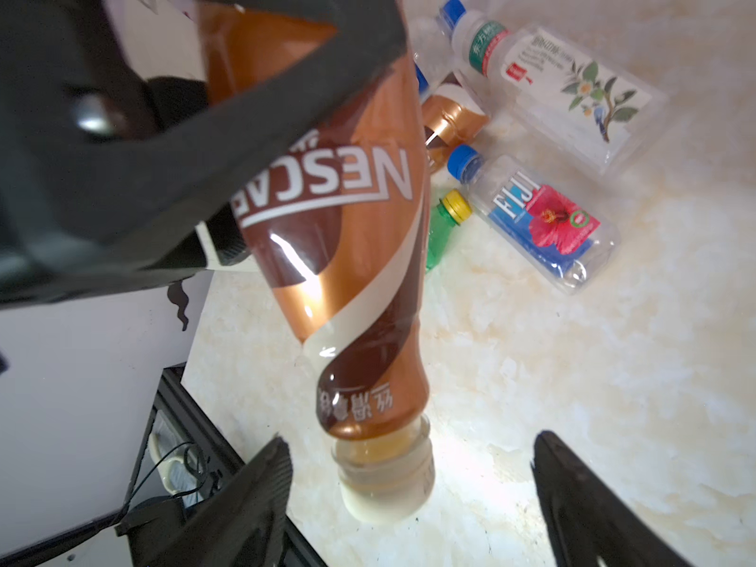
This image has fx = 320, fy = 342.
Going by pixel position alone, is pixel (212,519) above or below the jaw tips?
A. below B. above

A

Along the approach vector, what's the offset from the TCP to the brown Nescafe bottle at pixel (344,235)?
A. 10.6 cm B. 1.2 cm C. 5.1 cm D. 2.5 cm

B

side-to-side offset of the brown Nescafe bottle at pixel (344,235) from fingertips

Left 1.5 cm.

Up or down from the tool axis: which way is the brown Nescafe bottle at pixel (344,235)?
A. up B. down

A

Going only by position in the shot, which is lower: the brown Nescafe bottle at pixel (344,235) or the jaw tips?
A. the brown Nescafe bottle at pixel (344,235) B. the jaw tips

B

